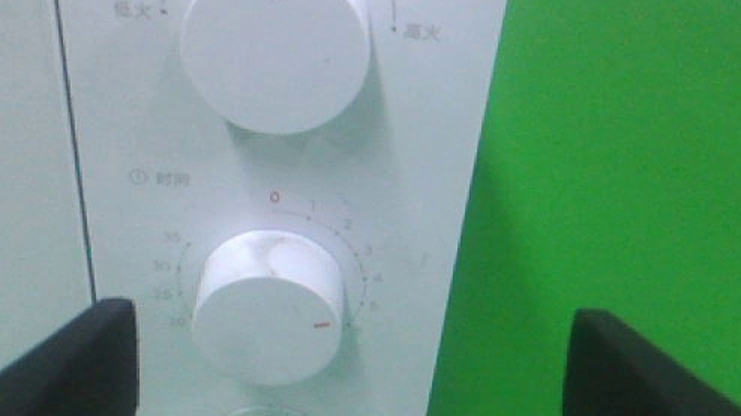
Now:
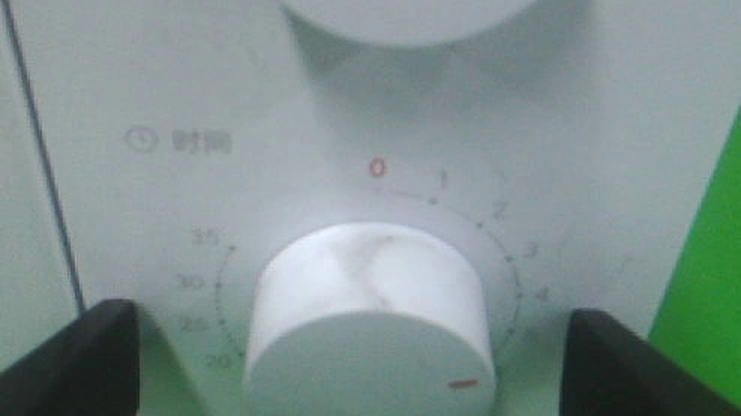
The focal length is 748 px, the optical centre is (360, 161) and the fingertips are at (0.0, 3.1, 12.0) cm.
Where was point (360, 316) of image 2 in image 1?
[259, 281]
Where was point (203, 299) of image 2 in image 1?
[169, 277]
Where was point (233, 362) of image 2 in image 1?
[186, 322]
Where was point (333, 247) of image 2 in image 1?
[248, 242]
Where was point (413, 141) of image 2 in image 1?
[294, 182]
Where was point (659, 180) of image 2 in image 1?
[437, 208]
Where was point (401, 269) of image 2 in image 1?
[286, 256]
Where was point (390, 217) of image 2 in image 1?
[283, 227]
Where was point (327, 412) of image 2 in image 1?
[242, 343]
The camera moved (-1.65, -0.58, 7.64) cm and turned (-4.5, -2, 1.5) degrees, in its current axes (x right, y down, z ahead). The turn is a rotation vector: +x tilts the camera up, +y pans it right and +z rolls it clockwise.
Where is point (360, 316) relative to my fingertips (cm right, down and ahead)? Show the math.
Same point in image 1: (259, 281)
Lens distortion: small
With the camera's turn undone = (259, 281) rotated by (4.5, 2, -1.5) degrees = (289, 223)
Disparity in y = 223 - 316 = -93 px
Pixels from centre = 223 - 161 = 62 px
Depth = (focal length * move down - pixels from centre * move ahead) / disparity = (748 * (-0.58) - 62 * 7.64) / (-93) = (-433.84 - 473.68) / (-93) = -907.52 / (-93) = 9.8 cm
Right of the camera = (x - centre x) * depth / focal length = (360 - 360) * 9.8 / 748 = 0.0 cm
Down from the camera = (y - centre y) * depth / focal length = (316 - 161) * 9.8 / 748 = 2.0 cm
From the fingertips = (right, down, depth) - fingertips = (0.0, 2.0, 9.8) - (0.0, 3.1, 12.0) = (0.0, -1.1, -2.2) cm
Between the fingers? no
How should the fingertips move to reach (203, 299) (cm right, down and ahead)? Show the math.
Same point in image 1: (169, 277)
Lens distortion: small
With the camera's turn undone = (169, 277) rotated by (4.5, 2, -1.5) degrees = (200, 221)
Disparity in y = 221 - 299 = -78 px
Pixels from centre = 221 - 161 = 60 px
Depth = (focal length * move down - pixels from centre * move ahead) / disparity = (748 * (-0.58) - 60 * 7.64) / (-78) = (-433.84 - 458.4) / (-78) = -892.24 / (-78) = 11.4 cm
Right of the camera = (x - centre x) * depth / focal length = (203 - 360) * 11.4 / 748 = -2.4 cm
Down from the camera = (y - centre y) * depth / focal length = (299 - 161) * 11.4 / 748 = 2.1 cm
From the fingertips = (right, down, depth) - fingertips = (-2.4, 2.1, 11.4) - (0.0, 3.1, 12.0) = (-2.4, -1.0, -0.6) cm
Between the fingers? maybe
